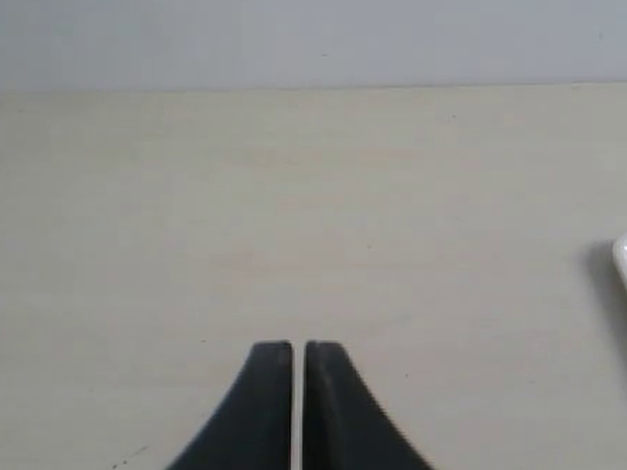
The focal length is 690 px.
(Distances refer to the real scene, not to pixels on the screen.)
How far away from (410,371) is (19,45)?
51.9 cm

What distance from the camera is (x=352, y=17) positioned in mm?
635

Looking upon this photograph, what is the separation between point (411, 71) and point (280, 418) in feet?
2.008

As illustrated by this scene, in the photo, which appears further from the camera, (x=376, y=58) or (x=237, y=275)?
(x=376, y=58)

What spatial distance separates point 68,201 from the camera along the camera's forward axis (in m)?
0.526

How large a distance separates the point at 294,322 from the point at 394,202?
142mm

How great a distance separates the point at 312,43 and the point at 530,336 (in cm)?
37.6

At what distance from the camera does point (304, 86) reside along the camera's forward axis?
680 millimetres

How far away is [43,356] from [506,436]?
0.249 meters

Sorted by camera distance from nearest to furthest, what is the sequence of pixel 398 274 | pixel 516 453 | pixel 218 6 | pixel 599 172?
pixel 516 453, pixel 398 274, pixel 599 172, pixel 218 6

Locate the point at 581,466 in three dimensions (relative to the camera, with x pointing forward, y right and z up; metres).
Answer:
(0.320, 0.119, -0.103)

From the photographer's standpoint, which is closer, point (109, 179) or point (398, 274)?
point (398, 274)

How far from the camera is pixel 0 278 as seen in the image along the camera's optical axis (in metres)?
0.451

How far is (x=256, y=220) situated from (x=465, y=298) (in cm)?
15.9

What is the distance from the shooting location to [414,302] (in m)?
0.413

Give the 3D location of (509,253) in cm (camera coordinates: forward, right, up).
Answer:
(44.8, 12.5, -1.1)

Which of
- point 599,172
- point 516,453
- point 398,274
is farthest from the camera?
point 599,172

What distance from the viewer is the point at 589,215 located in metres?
0.480

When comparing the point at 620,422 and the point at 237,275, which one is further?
the point at 237,275

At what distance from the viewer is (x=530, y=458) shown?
32.4 cm

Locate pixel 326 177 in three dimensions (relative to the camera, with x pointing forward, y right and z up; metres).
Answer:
(0.537, 0.010, 0.045)

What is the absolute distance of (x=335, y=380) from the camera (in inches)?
4.00

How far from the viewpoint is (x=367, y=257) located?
450 millimetres
